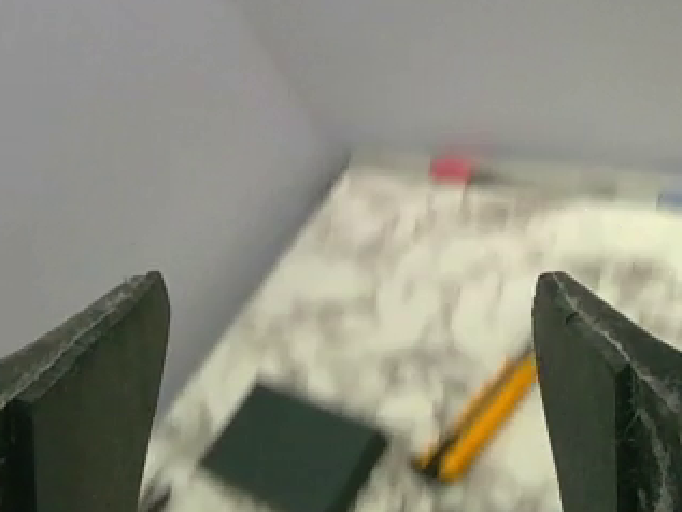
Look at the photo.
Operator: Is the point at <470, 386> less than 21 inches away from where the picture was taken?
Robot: no
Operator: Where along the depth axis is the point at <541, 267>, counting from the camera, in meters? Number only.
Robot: 0.755
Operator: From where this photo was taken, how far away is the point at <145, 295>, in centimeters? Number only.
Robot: 13.8
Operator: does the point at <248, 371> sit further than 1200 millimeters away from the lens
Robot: no
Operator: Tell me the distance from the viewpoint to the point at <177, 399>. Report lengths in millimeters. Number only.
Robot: 923
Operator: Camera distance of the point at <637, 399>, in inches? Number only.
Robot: 3.5
